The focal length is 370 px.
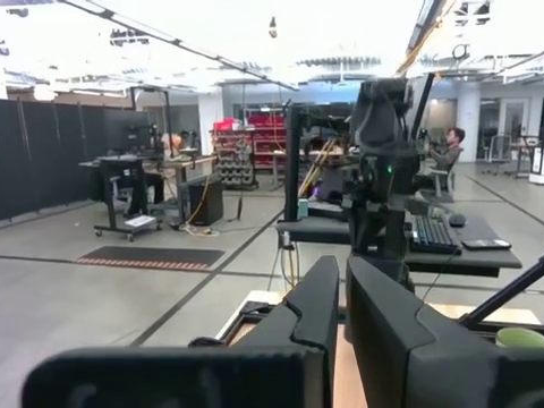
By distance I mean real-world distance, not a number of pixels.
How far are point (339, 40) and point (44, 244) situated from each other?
4667 mm

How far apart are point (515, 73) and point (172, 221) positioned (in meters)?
5.391

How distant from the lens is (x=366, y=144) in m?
0.459

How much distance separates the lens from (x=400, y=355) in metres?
0.058

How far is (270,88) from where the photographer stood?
19.296 ft

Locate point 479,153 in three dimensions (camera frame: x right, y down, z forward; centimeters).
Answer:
(331.6, -80.7, 554.3)

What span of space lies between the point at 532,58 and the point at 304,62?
3.317 meters

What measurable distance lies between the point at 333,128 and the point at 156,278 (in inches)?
103.02

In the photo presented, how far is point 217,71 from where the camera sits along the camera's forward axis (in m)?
5.848

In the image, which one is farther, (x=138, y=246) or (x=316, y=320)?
(x=138, y=246)

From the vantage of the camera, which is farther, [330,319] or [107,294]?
[107,294]

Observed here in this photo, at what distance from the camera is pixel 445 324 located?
2.44 inches

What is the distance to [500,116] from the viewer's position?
5.372m

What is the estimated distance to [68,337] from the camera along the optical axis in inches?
101.68

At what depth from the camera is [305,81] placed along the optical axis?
570.0cm

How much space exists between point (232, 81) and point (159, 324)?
4.228 m

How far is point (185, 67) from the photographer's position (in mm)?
5813

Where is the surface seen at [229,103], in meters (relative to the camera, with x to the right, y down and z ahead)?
(-0.663, -1.607, 5.994)

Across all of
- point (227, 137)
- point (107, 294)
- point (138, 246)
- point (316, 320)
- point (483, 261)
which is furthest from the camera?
point (227, 137)

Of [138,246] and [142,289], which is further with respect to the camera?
[138,246]

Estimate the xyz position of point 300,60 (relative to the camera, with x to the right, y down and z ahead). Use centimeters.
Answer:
(45.6, -220.1, 563.2)

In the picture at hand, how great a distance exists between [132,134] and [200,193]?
1084 mm

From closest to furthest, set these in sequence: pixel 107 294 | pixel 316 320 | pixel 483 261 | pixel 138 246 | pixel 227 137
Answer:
pixel 316 320, pixel 483 261, pixel 107 294, pixel 138 246, pixel 227 137
